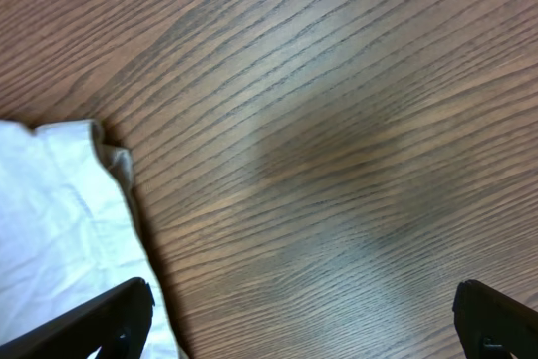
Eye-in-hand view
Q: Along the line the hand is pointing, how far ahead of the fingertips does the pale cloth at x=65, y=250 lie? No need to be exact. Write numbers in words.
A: thirteen centimetres
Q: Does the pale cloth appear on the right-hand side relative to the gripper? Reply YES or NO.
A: NO
